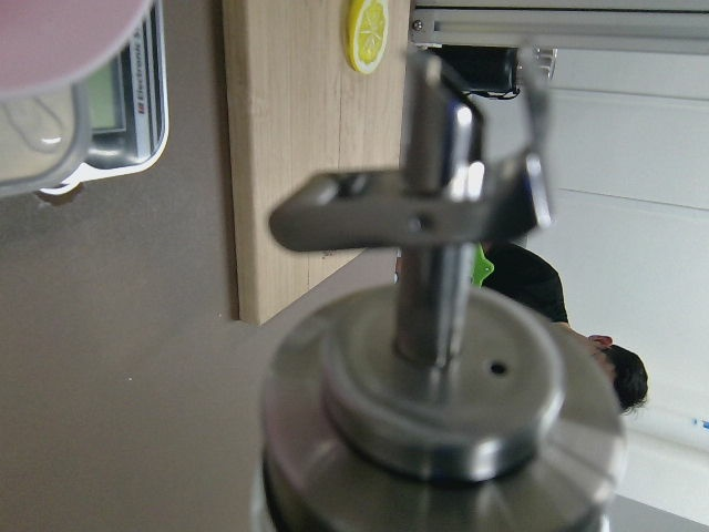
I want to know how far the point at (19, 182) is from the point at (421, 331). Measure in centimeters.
13.5 centimeters
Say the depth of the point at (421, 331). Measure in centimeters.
14.3 centimeters
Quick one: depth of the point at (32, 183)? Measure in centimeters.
16.6 centimeters
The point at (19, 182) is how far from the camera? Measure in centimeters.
16.2 centimeters
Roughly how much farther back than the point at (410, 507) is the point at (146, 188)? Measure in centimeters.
13.0 centimeters
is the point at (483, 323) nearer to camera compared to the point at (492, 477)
nope
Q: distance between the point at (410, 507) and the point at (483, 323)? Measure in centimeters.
6.3 centimeters
